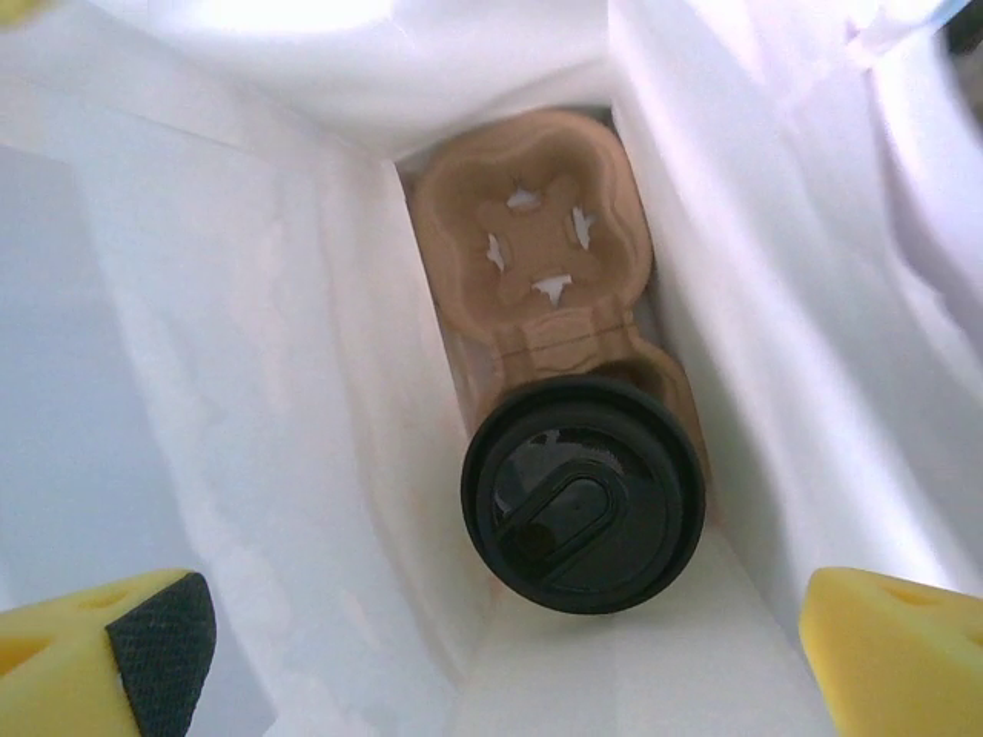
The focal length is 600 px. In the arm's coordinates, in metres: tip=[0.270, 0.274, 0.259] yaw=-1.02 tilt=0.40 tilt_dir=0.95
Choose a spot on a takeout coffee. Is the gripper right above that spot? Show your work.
Takeout coffee: pixel (584, 495)
Spot straight below the gripper: (555, 442)
Gap right in the picture ≈ 0.010 m
Gap up in the picture ≈ -0.019 m
Picture right, in the arm's axes = (cos(yaw), sin(yaw)) = (cos(-1.02), sin(-1.02)) = (0.523, -0.852)
Picture up, in the arm's axes = (-sin(yaw), cos(yaw)) = (0.852, 0.523)
Move = gap right * picture right + gap up * picture up = 0.010 * (0.523, -0.852) + (-0.019) * (0.852, 0.523) = (-0.011, -0.018) m
Goal = tip + move = (0.270, 0.274) + (-0.011, -0.018) = (0.259, 0.256) m
Distance to move = sqrt((-0.011)^2 + (-0.018)^2) = 0.021 m
Lined up (within 0.02 m)? 0.021 >= 0.02, so no
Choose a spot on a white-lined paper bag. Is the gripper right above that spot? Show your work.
White-lined paper bag: pixel (231, 384)
Spot straight below the gripper: (555, 442)
Gap right in the picture ≈ -0.078 m
Gap up in the picture ≈ 0.027 m
Picture right, in the arm's axes = (cos(yaw), sin(yaw)) = (cos(-1.02), sin(-1.02)) = (0.523, -0.852)
Picture up, in the arm's axes = (-sin(yaw), cos(yaw)) = (0.852, 0.523)
Move = gap right * picture right + gap up * picture up = -0.078 * (0.523, -0.852) + 0.027 * (0.852, 0.523) = (-0.018, 0.081) m
Goal = tip + move = (0.270, 0.274) + (-0.018, 0.081) = (0.252, 0.355) m
Distance to move = sqrt((-0.018)^2 + 0.081^2) = 0.083 m
Lined up (within 0.02 m)? 0.083 >= 0.02, so no
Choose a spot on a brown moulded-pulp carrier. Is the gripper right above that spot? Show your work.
Brown moulded-pulp carrier: pixel (522, 231)
Spot straight below the gripper: (555, 442)
Gap right in the picture ≈ -0.027 m
Gap up in the picture ≈ 0.090 m
Picture right, in the arm's axes = (cos(yaw), sin(yaw)) = (cos(-1.02), sin(-1.02)) = (0.523, -0.852)
Picture up, in the arm's axes = (-sin(yaw), cos(yaw)) = (0.852, 0.523)
Move = gap right * picture right + gap up * picture up = -0.027 * (0.523, -0.852) + 0.090 * (0.852, 0.523) = (0.063, 0.070) m
Goal = tip + move = (0.270, 0.274) + (0.063, 0.070) = (0.333, 0.344) m
Distance to move = sqrt(0.063^2 + 0.070^2) = 0.094 m
Lined up (within 0.02 m)? 0.094 >= 0.02, so no
